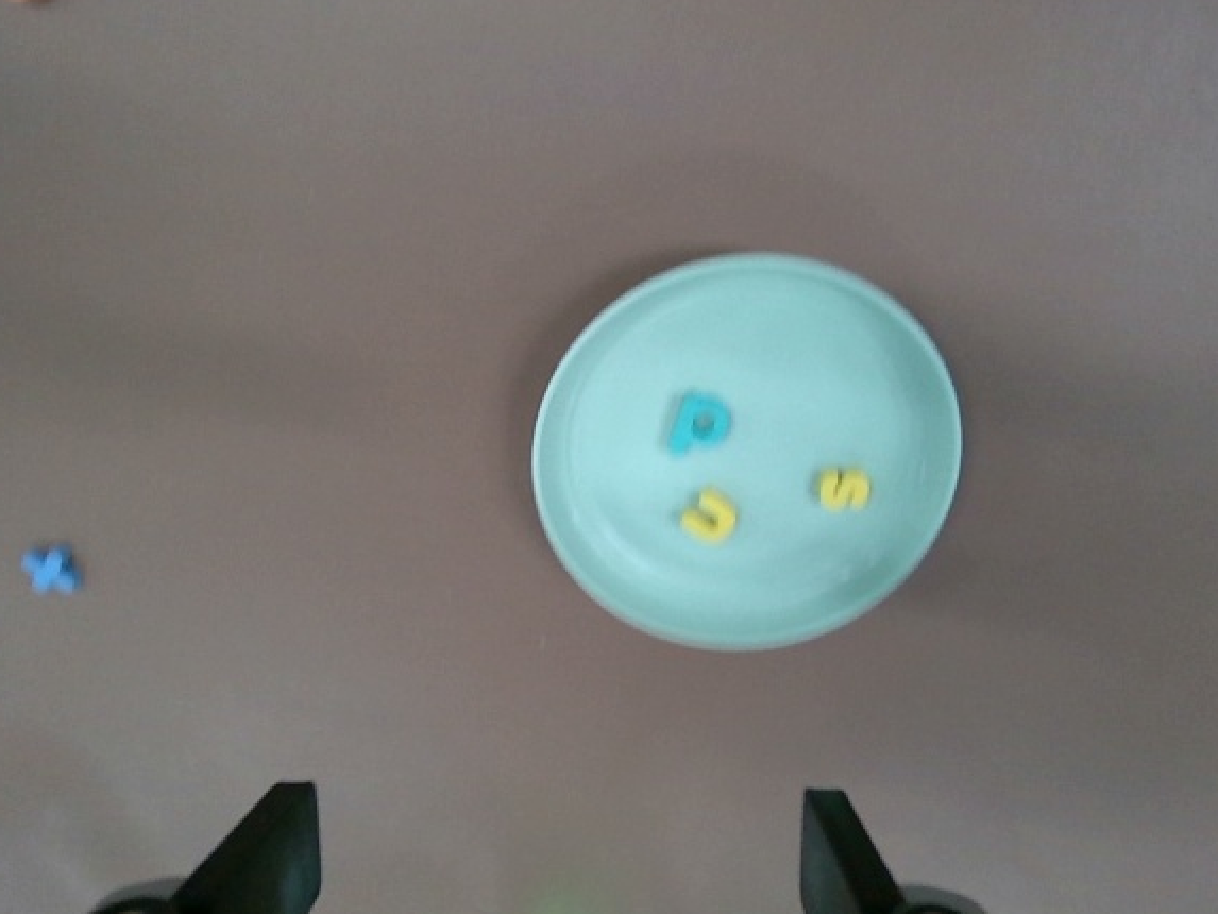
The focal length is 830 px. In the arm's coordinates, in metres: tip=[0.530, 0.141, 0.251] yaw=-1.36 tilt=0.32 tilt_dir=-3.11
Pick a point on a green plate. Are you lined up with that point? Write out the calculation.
Green plate: at (598, 528)
Where the gripper would land: (624, 408)
Offset right in the image ~ -0.014 m
Offset up in the image ~ -0.064 m
Image right, in the arm's axes = (cos(yaw), sin(yaw)) = (cos(-1.36), sin(-1.36)) = (0.209, -0.978)
Image up, in the arm's axes = (-sin(yaw), cos(yaw)) = (0.978, 0.209)
Move = offset right * image right + offset up * image up = -0.014 * (0.209, -0.978) + (-0.064) * (0.978, 0.209) = (-0.066, 0.000) m
Goal = tip + move = (0.530, 0.141) + (-0.066, 0.000) = (0.464, 0.141) m
Length of the move = sqrt((-0.066)**2 + 0.000**2) = 0.066 m
Lined up (within 0.02 m)? 0.066 >= 0.02, so no
